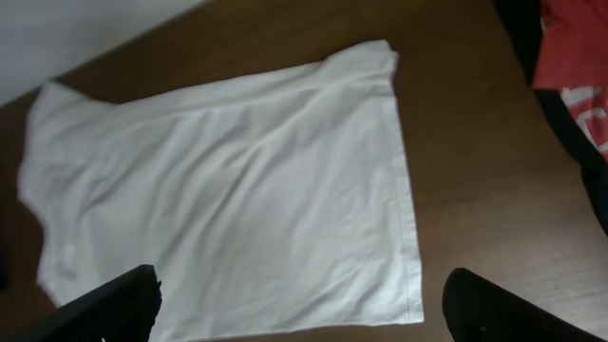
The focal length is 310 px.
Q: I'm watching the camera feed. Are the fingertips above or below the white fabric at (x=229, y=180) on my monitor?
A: In the picture, the fingertips are below the white fabric at (x=229, y=180).
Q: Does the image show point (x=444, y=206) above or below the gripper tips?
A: In the image, point (x=444, y=206) is above the gripper tips.
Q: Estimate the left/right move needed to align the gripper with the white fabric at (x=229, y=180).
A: Estimate: 113 mm to the left.
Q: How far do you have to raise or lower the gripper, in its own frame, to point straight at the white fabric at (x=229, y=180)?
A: Go 142 mm down.
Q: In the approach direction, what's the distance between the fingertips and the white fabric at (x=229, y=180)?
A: About 353 mm along the axis.
